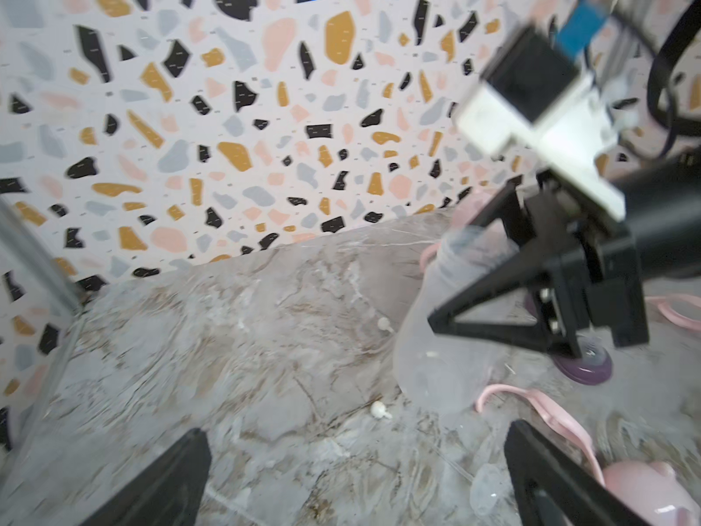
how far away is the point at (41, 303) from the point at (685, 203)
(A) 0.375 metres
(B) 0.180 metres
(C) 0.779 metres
C

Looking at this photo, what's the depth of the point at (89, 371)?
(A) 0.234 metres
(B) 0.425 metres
B

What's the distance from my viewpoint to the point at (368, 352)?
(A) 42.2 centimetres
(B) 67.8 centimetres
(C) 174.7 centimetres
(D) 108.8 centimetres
A

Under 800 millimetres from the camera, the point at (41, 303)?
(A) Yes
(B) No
A

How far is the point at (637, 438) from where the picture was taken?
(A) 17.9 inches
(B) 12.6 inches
B

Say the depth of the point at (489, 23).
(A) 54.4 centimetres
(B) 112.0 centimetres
A

